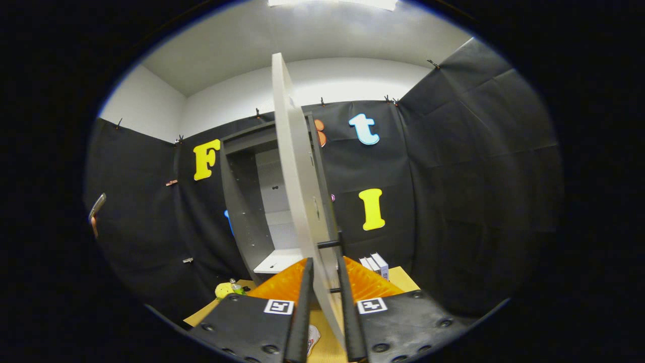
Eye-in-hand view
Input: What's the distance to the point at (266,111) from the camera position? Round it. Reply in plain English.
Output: I'd say 114 centimeters.
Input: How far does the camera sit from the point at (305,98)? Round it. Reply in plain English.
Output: The camera is 117 centimeters from the point at (305,98).
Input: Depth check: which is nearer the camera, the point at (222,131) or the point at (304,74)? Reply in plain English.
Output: It looks like the point at (222,131) is nearer.
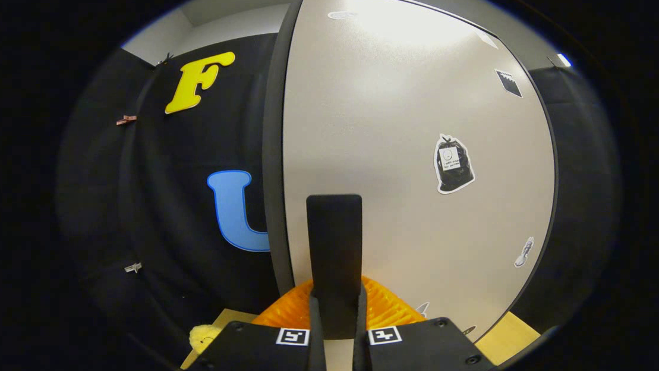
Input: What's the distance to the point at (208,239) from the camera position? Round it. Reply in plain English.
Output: I'd say 59 centimeters.
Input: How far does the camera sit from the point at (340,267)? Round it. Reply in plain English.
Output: The camera is 11 centimeters from the point at (340,267).
